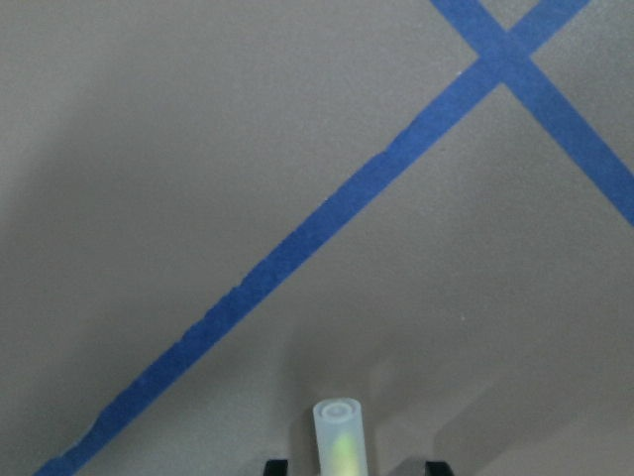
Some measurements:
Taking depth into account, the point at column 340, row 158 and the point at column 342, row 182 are 0.8 cm apart.
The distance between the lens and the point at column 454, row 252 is 14.8 cm.
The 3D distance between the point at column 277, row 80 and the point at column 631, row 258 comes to 12.5 cm.
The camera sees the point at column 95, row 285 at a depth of 15.9 cm.
